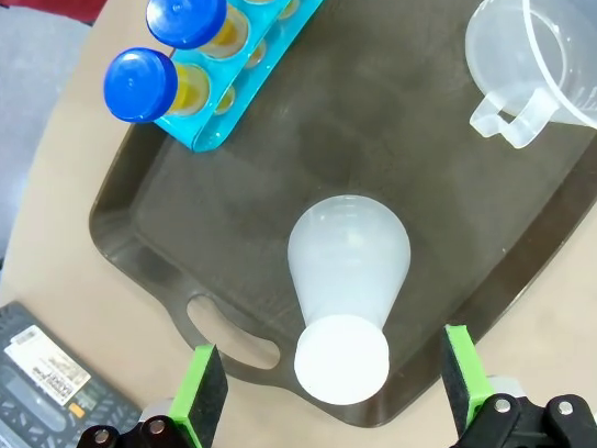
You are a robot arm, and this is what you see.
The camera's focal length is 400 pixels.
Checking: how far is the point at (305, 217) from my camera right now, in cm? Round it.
26 cm

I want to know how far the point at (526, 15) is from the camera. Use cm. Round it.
12 cm

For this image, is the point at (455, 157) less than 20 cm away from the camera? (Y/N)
N

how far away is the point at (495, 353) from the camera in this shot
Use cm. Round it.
29 cm

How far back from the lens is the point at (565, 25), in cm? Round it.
21 cm

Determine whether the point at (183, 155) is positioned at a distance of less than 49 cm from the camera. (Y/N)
Y

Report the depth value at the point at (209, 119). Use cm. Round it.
22 cm

